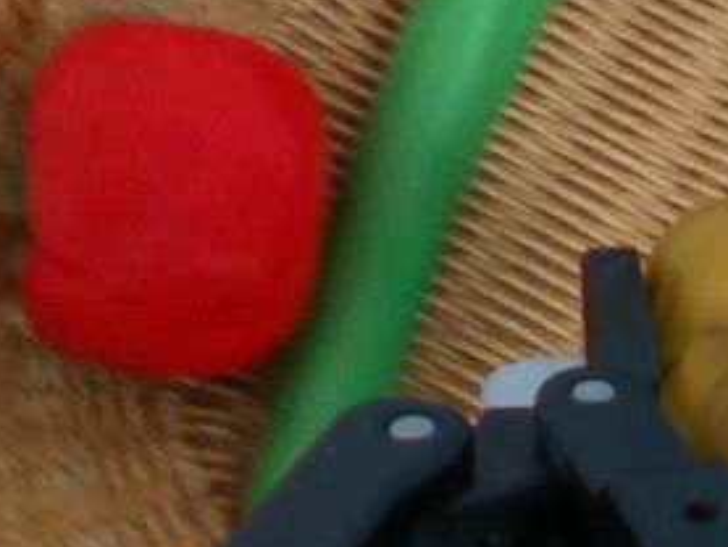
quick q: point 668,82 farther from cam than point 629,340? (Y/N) Y
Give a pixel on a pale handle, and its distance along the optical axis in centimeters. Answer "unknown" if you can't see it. unknown
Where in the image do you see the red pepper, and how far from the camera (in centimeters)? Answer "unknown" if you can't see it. 177,201, 33.1 centimetres
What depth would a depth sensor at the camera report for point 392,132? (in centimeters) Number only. 37.7
